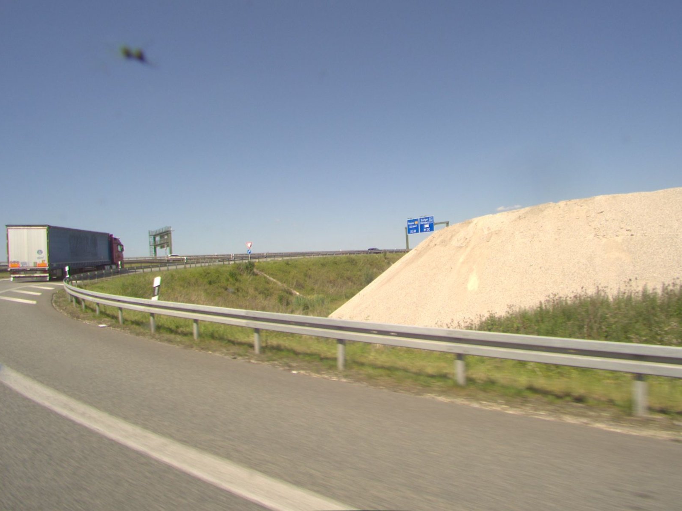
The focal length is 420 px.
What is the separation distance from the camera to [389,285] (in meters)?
36.6

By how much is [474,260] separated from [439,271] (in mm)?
2886

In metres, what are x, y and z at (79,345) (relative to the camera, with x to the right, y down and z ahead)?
(-5.21, 1.74, 8.59)

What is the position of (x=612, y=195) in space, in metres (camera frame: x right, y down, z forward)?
(20.81, -4.45, 31.16)

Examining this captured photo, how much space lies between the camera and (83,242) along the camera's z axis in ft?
124

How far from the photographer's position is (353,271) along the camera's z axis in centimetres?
7938

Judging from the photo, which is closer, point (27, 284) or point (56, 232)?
point (27, 284)

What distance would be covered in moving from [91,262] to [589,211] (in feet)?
140

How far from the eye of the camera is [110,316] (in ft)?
43.9

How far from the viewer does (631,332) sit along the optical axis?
465 inches

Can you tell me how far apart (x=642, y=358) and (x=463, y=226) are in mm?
27896

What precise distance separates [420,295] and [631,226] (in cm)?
1509

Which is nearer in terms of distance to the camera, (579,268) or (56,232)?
(579,268)

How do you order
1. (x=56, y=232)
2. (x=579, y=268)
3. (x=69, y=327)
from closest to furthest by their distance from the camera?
(x=69, y=327) → (x=579, y=268) → (x=56, y=232)

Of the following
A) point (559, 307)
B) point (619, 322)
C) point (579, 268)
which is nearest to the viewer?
point (619, 322)

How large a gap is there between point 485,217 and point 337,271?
134 feet

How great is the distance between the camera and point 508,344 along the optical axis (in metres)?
14.2

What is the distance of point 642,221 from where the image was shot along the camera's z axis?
27545mm

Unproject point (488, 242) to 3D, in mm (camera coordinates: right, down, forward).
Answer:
(11985, -1004, 33474)

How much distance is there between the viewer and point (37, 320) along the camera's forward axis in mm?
12405

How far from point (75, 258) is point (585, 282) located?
38.7 metres

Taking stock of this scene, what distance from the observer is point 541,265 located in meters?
28.2

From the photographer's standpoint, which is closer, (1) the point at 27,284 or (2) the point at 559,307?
(2) the point at 559,307
